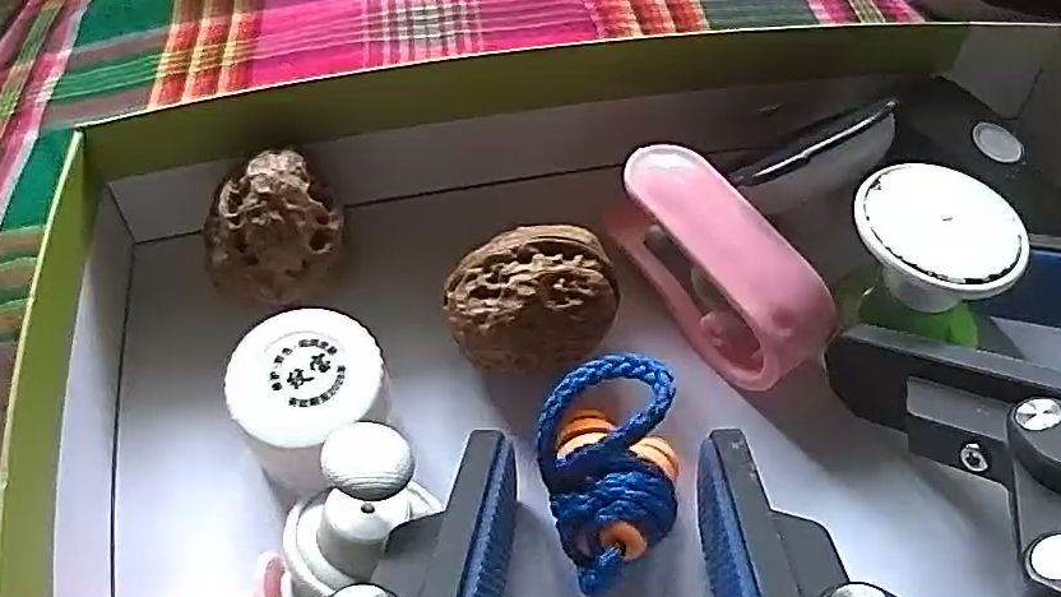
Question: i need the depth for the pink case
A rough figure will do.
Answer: 130 mm

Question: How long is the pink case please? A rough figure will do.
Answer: 48 mm

